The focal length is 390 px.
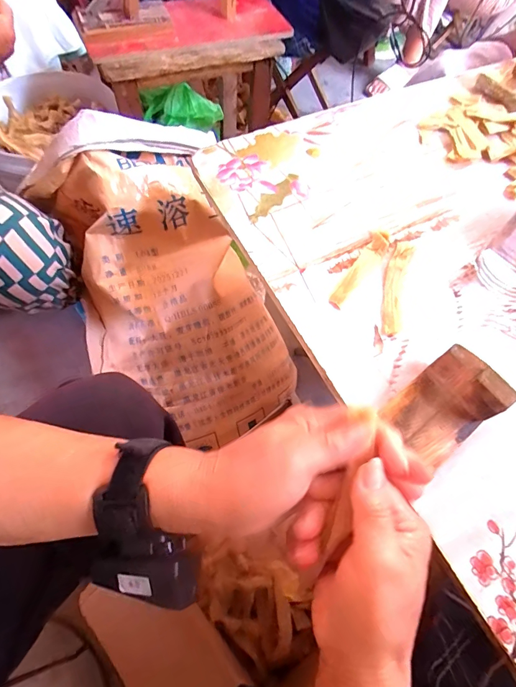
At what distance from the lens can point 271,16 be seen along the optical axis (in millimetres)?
748

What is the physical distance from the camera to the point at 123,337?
1.992 feet

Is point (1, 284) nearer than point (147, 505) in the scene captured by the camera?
No

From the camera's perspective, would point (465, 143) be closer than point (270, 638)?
Yes

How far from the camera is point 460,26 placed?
1.450m

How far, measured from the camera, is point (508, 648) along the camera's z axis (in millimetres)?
276

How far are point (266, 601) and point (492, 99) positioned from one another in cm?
79.0

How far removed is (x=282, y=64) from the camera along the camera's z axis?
1.255 metres

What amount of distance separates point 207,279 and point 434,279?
0.307 meters

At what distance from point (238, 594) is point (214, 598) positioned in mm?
34

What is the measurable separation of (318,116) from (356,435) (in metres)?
0.470

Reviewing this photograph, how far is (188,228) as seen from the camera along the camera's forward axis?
0.587m

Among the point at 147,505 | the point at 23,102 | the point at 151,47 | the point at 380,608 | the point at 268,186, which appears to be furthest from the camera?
the point at 23,102

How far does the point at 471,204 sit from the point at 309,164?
0.198 m

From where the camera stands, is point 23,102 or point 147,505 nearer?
point 147,505

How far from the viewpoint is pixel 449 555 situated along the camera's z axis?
0.300m

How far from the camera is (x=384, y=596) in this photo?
0.199 m

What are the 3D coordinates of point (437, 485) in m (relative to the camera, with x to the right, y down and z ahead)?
(0.147, 0.116, 0.322)

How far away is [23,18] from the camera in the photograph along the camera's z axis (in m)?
0.663

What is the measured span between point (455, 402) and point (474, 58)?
0.704 metres

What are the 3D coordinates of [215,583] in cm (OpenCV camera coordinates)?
(-6.1, 34.5, 56.5)

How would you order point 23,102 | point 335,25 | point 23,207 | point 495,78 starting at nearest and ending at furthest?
point 23,207
point 495,78
point 23,102
point 335,25

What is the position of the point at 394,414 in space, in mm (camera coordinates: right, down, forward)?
(115, 59, 331)
